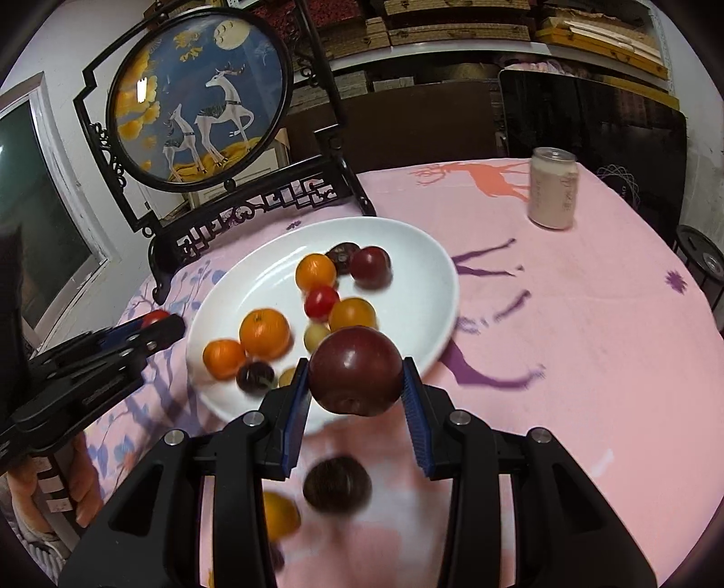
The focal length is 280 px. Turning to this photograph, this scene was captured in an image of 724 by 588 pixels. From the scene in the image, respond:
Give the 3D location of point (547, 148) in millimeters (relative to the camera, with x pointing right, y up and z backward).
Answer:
(228, 178, -243)

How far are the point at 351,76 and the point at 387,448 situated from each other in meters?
1.180

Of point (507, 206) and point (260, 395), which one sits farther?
point (507, 206)

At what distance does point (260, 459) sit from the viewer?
62mm

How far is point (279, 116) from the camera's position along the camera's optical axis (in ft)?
1.106

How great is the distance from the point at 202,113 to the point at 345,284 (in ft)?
1.100

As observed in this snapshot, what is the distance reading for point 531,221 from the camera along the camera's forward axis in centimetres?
29.0

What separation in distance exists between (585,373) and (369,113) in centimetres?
107.1

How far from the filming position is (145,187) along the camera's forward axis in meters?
0.995

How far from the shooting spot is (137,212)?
3.237 feet

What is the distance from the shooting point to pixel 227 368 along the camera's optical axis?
0.682ft

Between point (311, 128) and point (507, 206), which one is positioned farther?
point (311, 128)

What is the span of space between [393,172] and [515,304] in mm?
372

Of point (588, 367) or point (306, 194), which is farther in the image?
point (306, 194)

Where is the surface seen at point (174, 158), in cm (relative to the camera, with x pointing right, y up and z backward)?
(-28.2, 21.0, -32.0)

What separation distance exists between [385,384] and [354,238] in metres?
0.234

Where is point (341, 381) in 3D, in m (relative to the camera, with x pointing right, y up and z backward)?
(-0.006, -0.034, -0.104)

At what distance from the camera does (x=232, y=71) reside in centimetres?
27.1

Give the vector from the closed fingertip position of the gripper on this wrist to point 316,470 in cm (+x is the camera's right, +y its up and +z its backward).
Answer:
(-2.6, -6.9, -1.3)

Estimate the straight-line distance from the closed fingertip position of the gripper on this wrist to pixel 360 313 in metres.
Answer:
0.079

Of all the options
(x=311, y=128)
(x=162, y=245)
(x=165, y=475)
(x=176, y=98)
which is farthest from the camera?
(x=311, y=128)

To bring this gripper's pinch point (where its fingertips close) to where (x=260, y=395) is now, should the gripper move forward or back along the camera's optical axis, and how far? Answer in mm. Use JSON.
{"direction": "forward", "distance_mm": 68}

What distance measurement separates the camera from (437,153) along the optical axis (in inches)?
36.76

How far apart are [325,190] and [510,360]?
1.216 ft

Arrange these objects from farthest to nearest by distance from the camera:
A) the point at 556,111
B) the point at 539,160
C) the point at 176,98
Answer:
the point at 556,111
the point at 176,98
the point at 539,160

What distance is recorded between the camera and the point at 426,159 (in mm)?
964

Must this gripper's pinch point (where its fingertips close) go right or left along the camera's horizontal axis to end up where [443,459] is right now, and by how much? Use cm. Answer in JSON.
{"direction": "right", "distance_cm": 2.1}
